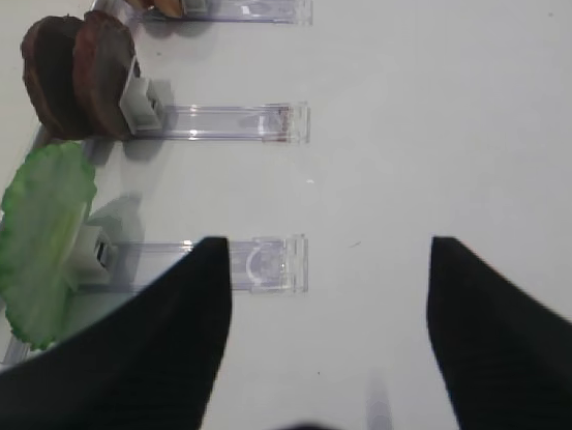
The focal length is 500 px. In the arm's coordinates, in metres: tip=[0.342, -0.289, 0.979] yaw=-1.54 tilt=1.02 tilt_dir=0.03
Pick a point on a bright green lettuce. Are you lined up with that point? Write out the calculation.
Bright green lettuce: pixel (46, 202)
Going straight down, the gripper lands at: (327, 429)
Offset right in the image ≈ -0.151 m
Offset up in the image ≈ 0.095 m
Image right, in the arm's axes = (cos(yaw), sin(yaw)) = (cos(-1.54), sin(-1.54)) = (0.031, -1.000)
Image up, in the arm's axes = (-sin(yaw), cos(yaw)) = (1.000, 0.031)
Move = offset right * image right + offset up * image up = -0.151 * (0.031, -1.000) + 0.095 * (1.000, 0.031) = (0.090, 0.154) m
New position = tip + move = (0.342, -0.289) + (0.090, 0.154) = (0.432, -0.135) m
Distance to move = sqrt(0.090^2 + 0.154^2) = 0.178 m
Lined up (within 0.02 m)? 0.178 >= 0.02, so no
